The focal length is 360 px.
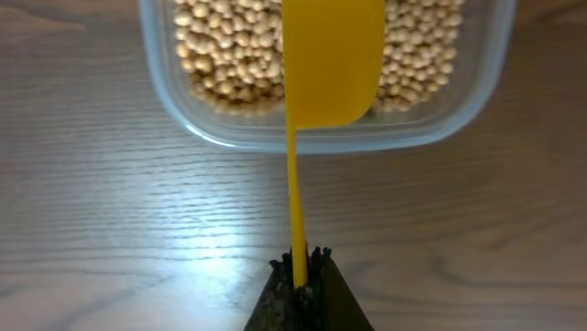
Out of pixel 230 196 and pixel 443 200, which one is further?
pixel 443 200

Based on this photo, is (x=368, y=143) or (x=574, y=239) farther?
(x=574, y=239)

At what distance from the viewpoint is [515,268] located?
0.314m

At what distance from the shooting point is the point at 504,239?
0.300 m

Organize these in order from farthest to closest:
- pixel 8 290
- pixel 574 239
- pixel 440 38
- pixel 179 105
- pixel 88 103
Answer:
1. pixel 574 239
2. pixel 8 290
3. pixel 88 103
4. pixel 440 38
5. pixel 179 105

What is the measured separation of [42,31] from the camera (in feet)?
0.669

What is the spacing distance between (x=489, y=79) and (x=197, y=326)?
277 mm

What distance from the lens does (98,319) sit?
0.285 meters

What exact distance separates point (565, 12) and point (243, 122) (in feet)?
0.742

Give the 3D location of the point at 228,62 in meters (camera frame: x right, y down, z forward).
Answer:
(-0.032, -0.050, 0.173)

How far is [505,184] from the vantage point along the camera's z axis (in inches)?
11.00

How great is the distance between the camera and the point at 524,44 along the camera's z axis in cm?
23.8

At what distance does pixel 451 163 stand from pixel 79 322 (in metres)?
0.314

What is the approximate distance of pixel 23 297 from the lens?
10.62 inches

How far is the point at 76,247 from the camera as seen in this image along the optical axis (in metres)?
0.259

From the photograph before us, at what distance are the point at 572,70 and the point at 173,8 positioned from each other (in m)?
0.266

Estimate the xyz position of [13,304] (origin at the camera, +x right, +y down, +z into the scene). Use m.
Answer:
(-0.212, 0.106, 0.271)

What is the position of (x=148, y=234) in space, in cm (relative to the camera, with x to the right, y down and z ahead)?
(-10.5, 5.0, 26.1)

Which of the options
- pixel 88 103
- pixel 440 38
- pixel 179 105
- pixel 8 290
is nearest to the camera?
pixel 179 105

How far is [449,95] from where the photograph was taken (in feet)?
0.596

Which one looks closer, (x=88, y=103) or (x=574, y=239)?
(x=88, y=103)

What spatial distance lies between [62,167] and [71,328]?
0.139m

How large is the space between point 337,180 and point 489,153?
11.6cm
